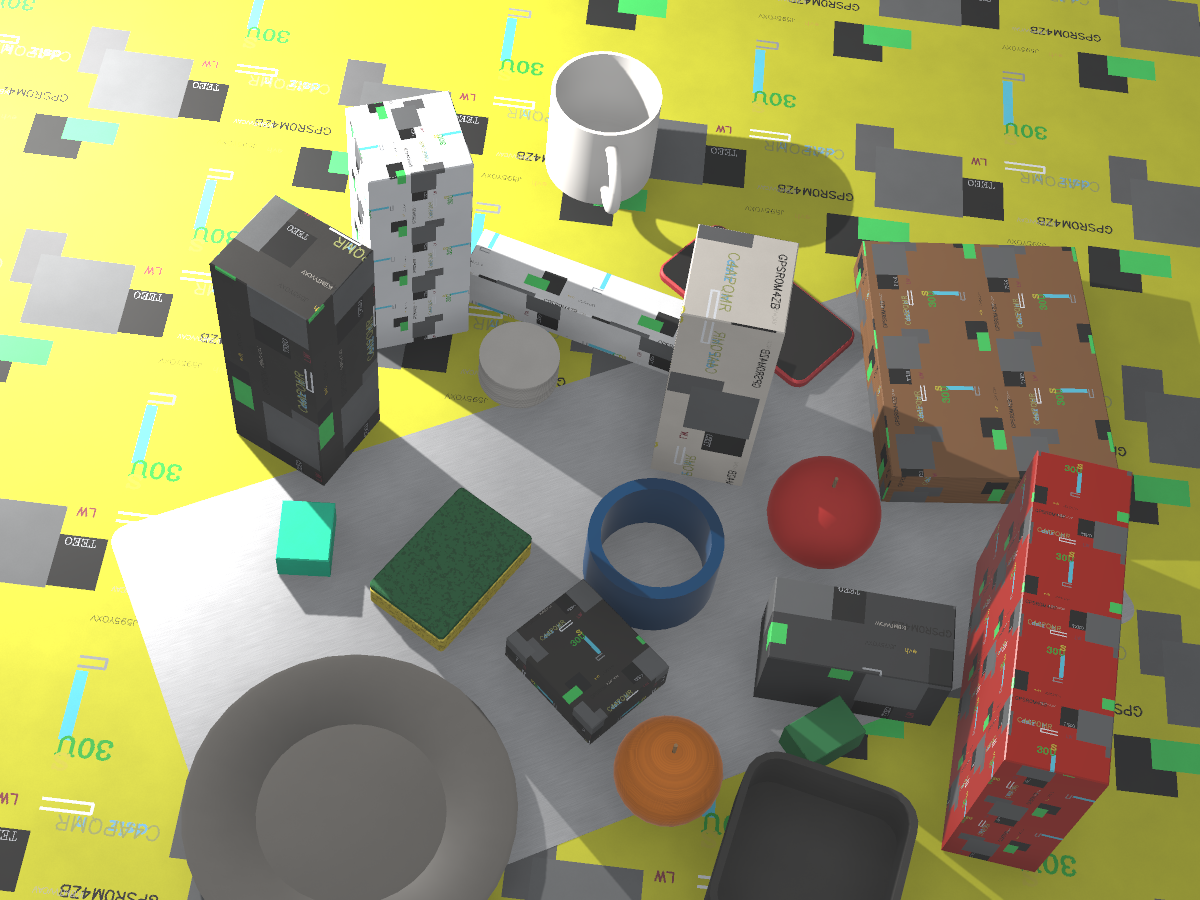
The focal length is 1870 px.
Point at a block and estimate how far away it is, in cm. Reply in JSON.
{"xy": [306, 538], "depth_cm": 127.6}
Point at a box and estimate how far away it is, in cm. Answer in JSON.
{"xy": [413, 213], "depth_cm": 126.5}
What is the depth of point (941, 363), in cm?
137.7
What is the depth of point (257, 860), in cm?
117.6
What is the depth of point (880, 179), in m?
1.514
